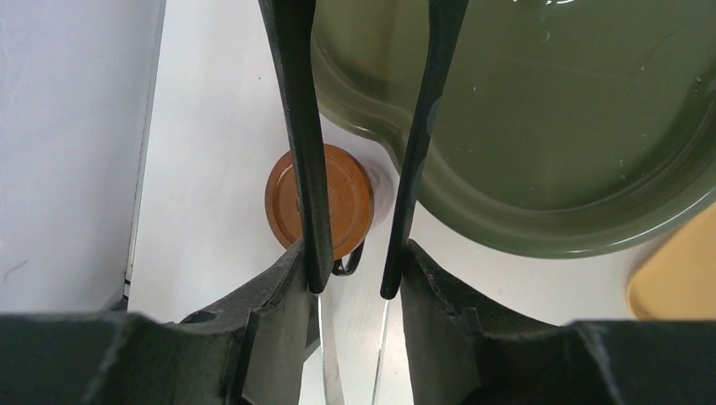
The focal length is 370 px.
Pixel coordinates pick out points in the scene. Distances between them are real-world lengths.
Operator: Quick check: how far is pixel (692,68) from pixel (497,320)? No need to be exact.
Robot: approximately 21 cm
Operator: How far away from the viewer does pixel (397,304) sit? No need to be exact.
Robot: approximately 41 cm
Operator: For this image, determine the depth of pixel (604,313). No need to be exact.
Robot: approximately 32 cm
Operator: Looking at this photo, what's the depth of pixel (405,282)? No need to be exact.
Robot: approximately 12 cm
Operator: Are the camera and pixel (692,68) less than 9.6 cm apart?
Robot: no
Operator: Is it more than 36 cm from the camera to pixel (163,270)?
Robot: yes
